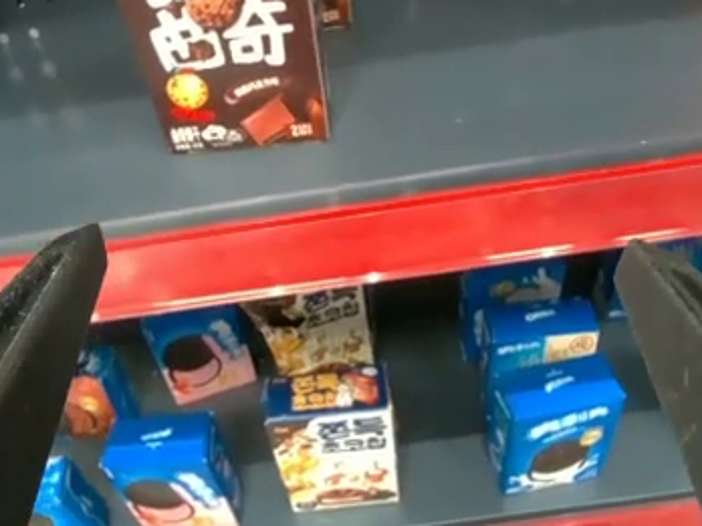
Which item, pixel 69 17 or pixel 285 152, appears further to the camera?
pixel 69 17

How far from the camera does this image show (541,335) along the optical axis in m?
0.614

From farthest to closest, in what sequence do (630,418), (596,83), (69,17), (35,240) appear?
(630,418) → (69,17) → (596,83) → (35,240)

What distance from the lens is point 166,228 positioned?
12.88 inches

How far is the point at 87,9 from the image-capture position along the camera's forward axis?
53.0 centimetres

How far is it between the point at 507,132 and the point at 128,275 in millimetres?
211

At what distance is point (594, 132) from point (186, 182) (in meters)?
0.214

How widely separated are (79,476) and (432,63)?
508 mm

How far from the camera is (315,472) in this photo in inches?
24.13

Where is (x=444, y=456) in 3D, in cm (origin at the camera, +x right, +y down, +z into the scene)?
(9.7, 19.9, 68.0)

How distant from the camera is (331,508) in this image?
0.652 metres

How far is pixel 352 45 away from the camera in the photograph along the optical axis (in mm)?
447

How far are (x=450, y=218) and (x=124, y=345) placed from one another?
598 millimetres

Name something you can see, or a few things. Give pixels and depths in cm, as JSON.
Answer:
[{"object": "brown cookie box", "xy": [218, 23], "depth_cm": 31.6}]

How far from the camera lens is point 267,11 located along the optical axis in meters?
0.313

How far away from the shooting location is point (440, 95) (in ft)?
1.288

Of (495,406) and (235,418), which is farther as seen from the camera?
(235,418)

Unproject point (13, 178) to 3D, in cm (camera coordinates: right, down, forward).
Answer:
(-19.5, -4.9, 37.4)
